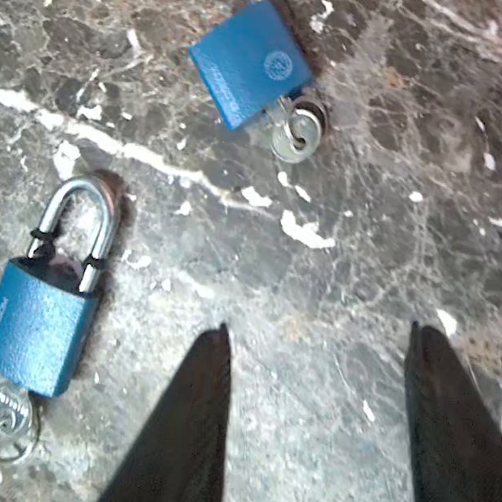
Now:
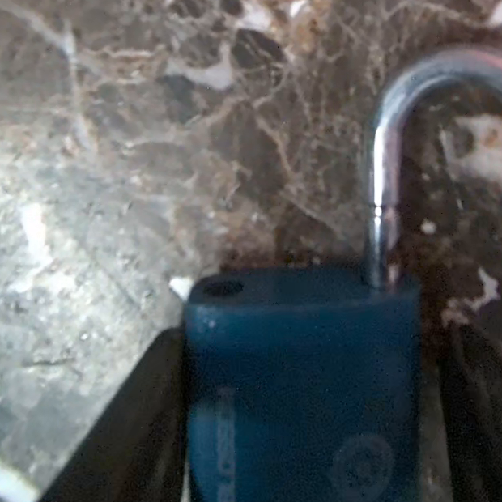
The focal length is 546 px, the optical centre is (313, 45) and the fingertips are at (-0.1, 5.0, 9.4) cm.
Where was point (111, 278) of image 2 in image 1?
[167, 50]
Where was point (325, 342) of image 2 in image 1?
[247, 25]
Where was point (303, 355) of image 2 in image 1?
[239, 32]
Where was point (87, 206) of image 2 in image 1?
[153, 23]
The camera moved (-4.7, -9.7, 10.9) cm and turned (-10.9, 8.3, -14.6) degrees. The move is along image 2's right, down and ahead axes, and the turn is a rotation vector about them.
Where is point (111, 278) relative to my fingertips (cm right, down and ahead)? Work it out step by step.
Same point in image 1: (167, 50)
Lens distortion: small
Without the rotation = (167, 50) rotated by (10.9, -8.3, 14.6) degrees = (92, -107)
Shift in y = -107 - 278 = -385 px
Pixels from centre = -107 - 45 = -152 px
Depth = (focal length * move down - pixels from centre * move ahead) / shift = (546 * (-9.7) - (-152) * 10.9) / (-385) = (-5296.2 - (-1656.8)) / (-385) = -3639.4 / (-385) = 9.5 cm
Right of the camera ≈ -3.5 cm
Down from the camera ≈ 3.8 cm
Offset = (right, down, depth) - fingertips = (-3.5, 3.8, 9.5) - (-0.1, 5.0, 9.4) = (-3.4, -1.2, 0.1) cm
Between the fingers? maybe
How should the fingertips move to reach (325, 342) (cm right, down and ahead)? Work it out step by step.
Same point in image 1: (247, 25)
Lens distortion: small
Without the rotation = (247, 25) rotated by (10.9, -8.3, 14.6) degrees = (184, -110)
Shift in y = -110 - 342 = -452 px
Pixels from centre = -110 - 45 = -155 px
Depth = (focal length * move down - pixels from centre * move ahead) / shift = (546 * (-9.7) - (-155) * 10.9) / (-452) = (-5296.2 - (-1689.5)) / (-452) = -3606.7 / (-452) = 8.0 cm
Right of the camera ≈ 0.2 cm
Down from the camera ≈ 4.1 cm
Offset = (right, down, depth) - fingertips = (0.2, 4.1, 8.0) - (-0.1, 5.0, 9.4) = (0.3, -0.9, -1.4) cm
Between the fingers? maybe
